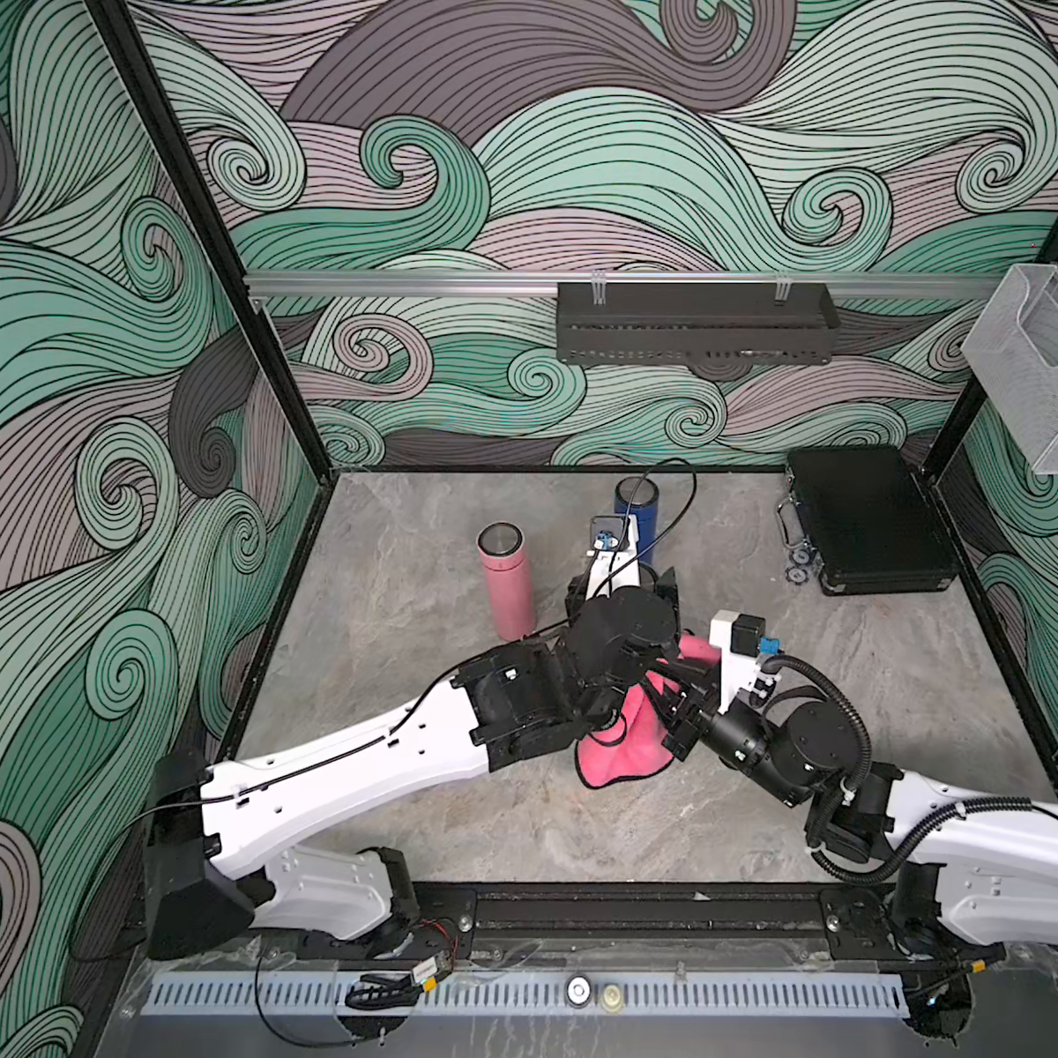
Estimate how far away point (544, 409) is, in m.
1.173
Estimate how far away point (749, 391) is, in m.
1.157
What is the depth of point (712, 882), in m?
0.784
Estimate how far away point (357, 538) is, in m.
1.137
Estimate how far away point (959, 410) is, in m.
1.140
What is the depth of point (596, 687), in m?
0.496
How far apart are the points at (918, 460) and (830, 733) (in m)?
0.907
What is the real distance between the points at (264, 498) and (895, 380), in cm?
111.3
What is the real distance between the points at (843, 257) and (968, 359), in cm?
25.4
